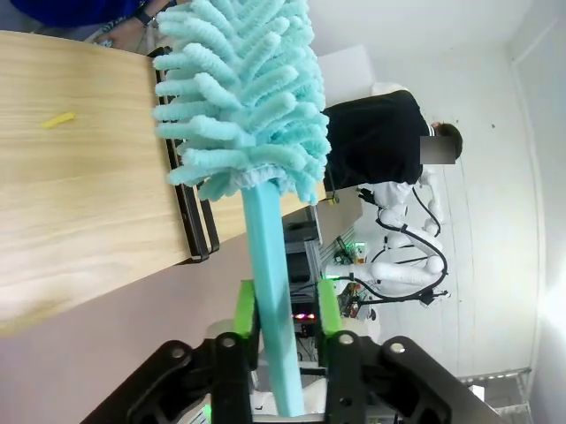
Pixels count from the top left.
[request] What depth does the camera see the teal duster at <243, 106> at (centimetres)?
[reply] 12.1 cm.
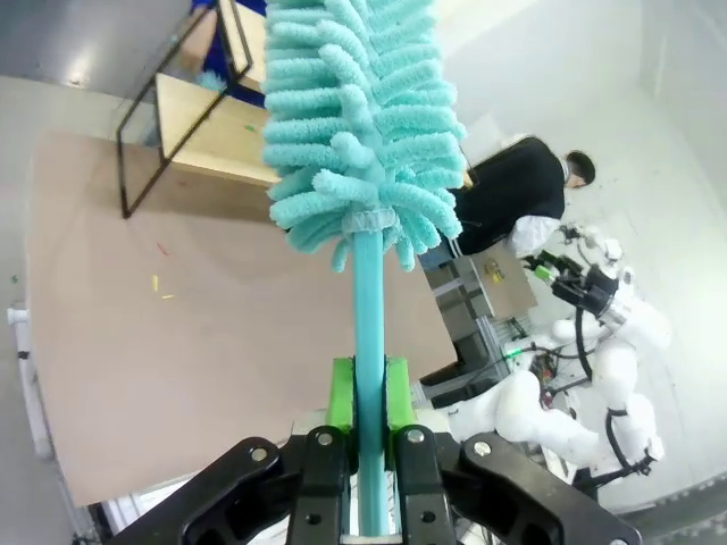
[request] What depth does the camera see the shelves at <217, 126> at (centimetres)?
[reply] 65.2 cm.
